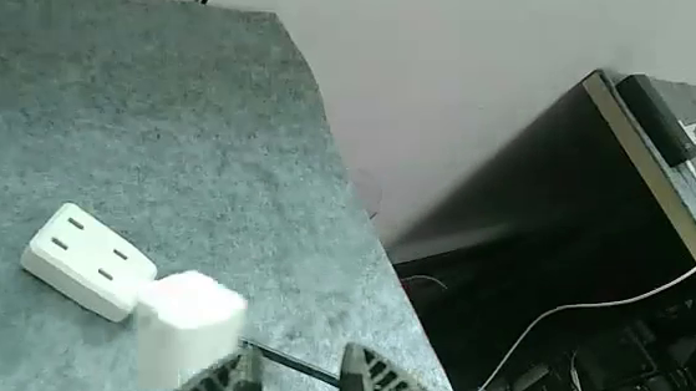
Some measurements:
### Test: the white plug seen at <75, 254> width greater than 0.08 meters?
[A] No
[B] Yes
[A]

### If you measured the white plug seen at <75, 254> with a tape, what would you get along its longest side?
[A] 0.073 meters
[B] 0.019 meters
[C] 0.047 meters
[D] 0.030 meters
[C]

